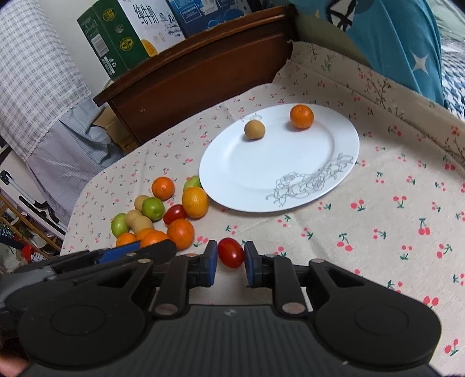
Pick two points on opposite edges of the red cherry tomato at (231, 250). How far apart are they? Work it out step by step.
Actual span: about 1.8 cm
Edge pixels: (221, 261), (239, 243)
Apparent span = sqrt((239 - 221)^2 + (261 - 243)^2) = 25 px
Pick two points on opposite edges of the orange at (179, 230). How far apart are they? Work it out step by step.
Actual span: about 3.1 cm
Edge pixels: (173, 221), (190, 245)
Apparent span = sqrt((190 - 173)^2 + (245 - 221)^2) = 29 px
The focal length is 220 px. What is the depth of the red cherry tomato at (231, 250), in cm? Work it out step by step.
Depth = focal length * actual span / apparent span = 220 * 1.8 / 25 = 15.8 cm
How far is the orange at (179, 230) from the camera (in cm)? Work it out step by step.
Depth = focal length * actual span / apparent span = 220 * 3.1 / 29 = 23.5 cm
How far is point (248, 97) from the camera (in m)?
0.410
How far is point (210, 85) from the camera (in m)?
0.435
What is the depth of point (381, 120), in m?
0.206
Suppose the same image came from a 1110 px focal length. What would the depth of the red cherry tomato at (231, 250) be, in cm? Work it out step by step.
Depth = focal length * actual span / apparent span = 1110 * 1.8 / 25 = 79.9 cm
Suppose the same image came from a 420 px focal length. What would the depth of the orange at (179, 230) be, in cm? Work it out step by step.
Depth = focal length * actual span / apparent span = 420 * 3.1 / 29 = 44.9 cm
